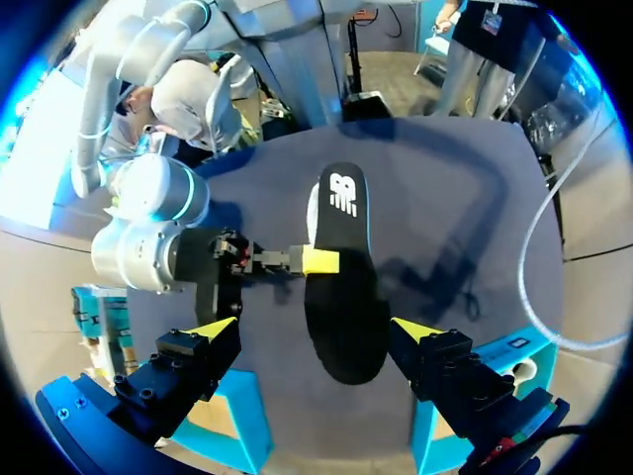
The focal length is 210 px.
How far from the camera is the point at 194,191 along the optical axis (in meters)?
0.317

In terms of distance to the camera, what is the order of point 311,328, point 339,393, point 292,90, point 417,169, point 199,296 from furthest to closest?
point 292,90
point 417,169
point 339,393
point 311,328
point 199,296

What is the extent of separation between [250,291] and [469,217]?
1.881 ft

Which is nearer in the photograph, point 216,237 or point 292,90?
point 216,237

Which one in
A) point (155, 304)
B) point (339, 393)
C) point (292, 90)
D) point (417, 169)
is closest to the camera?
point (339, 393)

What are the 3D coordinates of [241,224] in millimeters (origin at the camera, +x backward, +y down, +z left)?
(-531, -48, 194)

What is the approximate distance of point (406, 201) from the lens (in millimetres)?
449

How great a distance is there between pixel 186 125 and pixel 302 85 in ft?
1.821

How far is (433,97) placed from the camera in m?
1.254

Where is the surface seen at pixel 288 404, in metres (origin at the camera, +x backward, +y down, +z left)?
(-0.423, 0.421, 0.069)

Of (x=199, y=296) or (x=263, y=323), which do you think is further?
(x=263, y=323)

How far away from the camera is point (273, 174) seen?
535 millimetres

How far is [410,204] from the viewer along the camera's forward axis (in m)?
0.446

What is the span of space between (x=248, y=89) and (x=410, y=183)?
198.3 cm

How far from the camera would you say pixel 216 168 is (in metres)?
0.590

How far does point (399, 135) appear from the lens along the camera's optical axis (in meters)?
0.479

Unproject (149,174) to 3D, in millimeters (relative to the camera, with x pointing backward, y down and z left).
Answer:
(-227, -101, 245)

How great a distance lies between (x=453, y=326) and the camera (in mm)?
378

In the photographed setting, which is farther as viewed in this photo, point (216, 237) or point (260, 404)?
point (260, 404)

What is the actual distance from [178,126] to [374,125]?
0.840 meters

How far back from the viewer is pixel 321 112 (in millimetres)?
786

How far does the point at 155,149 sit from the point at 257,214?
1194 mm

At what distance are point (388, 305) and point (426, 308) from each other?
277mm
